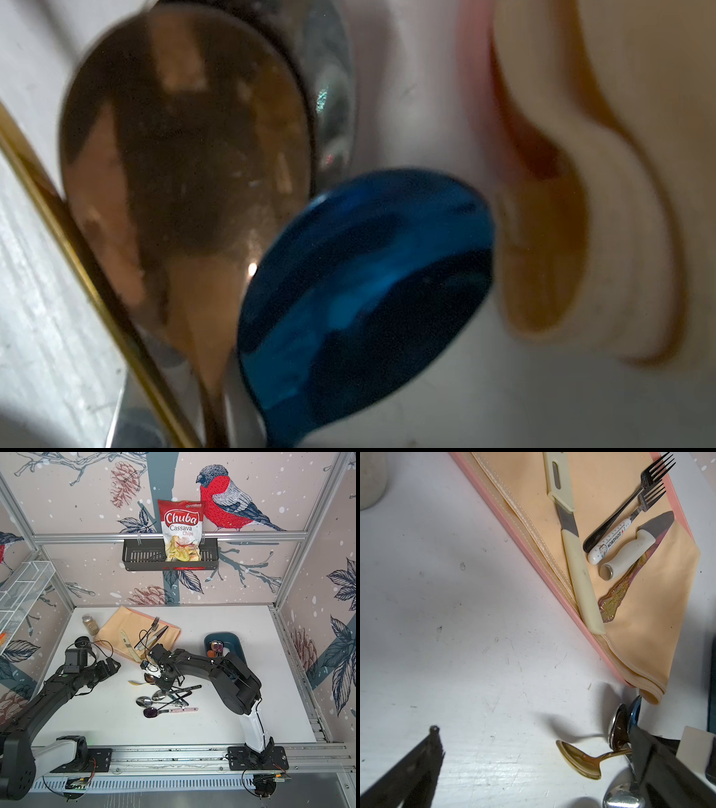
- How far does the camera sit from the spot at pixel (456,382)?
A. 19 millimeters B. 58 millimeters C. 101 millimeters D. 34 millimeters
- C
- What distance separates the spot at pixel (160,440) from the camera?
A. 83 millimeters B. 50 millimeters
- A
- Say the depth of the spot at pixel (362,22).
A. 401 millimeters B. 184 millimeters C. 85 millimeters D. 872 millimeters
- C
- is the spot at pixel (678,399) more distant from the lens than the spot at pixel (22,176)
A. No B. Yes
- B
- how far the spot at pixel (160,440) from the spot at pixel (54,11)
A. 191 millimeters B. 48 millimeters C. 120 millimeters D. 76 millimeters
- D
